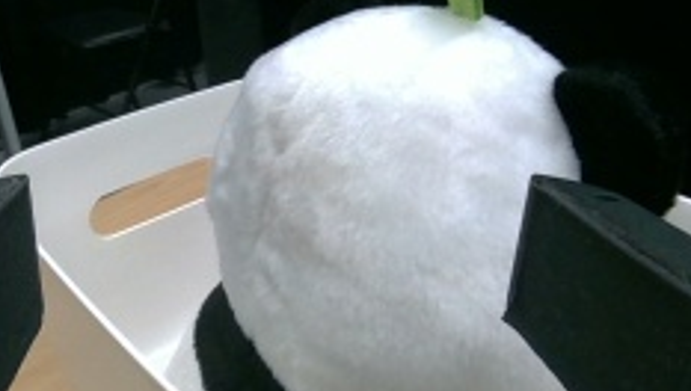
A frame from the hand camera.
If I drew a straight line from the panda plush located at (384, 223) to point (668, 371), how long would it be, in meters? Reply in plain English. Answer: Between the panda plush located at (384, 223) and point (668, 371), the distance is 0.092 m.
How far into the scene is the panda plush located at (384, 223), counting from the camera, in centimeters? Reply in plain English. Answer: The distance from the camera to the panda plush located at (384, 223) is 16.5 cm.
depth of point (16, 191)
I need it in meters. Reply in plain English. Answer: Looking through the camera, point (16, 191) is about 0.089 m away.
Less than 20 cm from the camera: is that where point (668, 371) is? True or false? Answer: True.
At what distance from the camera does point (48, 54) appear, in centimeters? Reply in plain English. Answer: From the viewpoint of this photo, point (48, 54) is 206.0 cm away.
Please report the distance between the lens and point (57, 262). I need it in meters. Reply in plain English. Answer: Point (57, 262) has a depth from the camera of 0.306 m.
